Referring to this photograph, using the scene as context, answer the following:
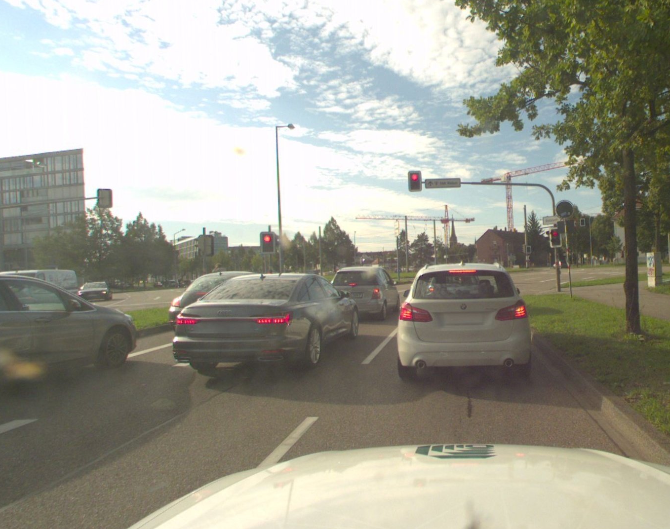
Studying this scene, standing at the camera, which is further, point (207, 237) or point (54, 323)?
point (207, 237)

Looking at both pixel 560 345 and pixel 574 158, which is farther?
pixel 574 158

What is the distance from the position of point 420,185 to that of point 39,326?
1804 centimetres

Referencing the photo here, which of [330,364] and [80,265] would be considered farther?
[80,265]

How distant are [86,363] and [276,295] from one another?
118 inches

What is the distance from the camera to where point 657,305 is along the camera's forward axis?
11.7 meters

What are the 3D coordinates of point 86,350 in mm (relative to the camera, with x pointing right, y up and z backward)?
(-3491, -1248, -8186)

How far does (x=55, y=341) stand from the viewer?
297 inches

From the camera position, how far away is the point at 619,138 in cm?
605

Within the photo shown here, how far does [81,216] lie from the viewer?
256ft

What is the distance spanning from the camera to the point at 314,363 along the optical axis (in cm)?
744

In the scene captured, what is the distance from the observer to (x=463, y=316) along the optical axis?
5.75 metres

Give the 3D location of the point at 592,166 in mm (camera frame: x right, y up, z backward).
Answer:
(5276, 1997, -8858)

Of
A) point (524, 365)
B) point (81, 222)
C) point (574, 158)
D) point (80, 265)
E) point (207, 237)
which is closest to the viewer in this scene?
point (524, 365)

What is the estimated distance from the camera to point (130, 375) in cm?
805

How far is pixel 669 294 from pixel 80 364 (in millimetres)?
16771

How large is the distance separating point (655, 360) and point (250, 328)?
5405 millimetres

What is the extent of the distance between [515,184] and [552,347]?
1690 centimetres

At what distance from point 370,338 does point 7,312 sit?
5.83 meters

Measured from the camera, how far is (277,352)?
22.2 feet

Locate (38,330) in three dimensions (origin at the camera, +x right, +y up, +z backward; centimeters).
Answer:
(-367, -84, -734)

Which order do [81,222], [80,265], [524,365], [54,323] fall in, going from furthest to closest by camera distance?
[81,222] → [80,265] → [54,323] → [524,365]

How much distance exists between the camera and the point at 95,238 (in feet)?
251
